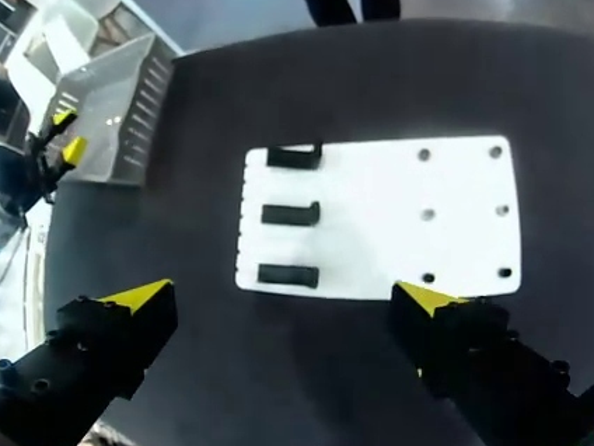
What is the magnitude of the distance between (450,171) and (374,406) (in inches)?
9.85

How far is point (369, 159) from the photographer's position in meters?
0.292

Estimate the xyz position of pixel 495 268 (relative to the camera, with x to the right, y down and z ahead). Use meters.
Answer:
(0.187, 0.050, 0.236)

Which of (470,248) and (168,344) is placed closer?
(470,248)

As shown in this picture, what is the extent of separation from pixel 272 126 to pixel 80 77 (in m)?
0.471

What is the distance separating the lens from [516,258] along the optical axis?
0.229m

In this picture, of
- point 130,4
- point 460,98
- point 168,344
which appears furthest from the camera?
point 130,4

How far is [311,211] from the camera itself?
284 millimetres

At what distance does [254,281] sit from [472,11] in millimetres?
1462

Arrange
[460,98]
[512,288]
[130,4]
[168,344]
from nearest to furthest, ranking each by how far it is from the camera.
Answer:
1. [512,288]
2. [460,98]
3. [168,344]
4. [130,4]

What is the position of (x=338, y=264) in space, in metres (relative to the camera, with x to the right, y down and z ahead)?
(0.040, 0.041, 0.289)

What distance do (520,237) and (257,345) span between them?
0.297 meters

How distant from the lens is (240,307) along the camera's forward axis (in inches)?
12.55

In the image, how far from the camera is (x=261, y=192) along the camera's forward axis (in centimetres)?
32.4

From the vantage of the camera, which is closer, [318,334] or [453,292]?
[453,292]

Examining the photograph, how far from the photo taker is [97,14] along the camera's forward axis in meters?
1.254

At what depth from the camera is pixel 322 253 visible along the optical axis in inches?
11.63

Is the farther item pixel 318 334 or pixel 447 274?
pixel 318 334

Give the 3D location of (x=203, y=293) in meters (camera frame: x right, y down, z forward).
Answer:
(-0.109, 0.086, 0.335)

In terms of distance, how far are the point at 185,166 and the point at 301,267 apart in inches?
8.27

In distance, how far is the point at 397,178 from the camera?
0.280m

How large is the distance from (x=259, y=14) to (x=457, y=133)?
57.08 inches

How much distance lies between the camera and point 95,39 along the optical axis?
1251 mm
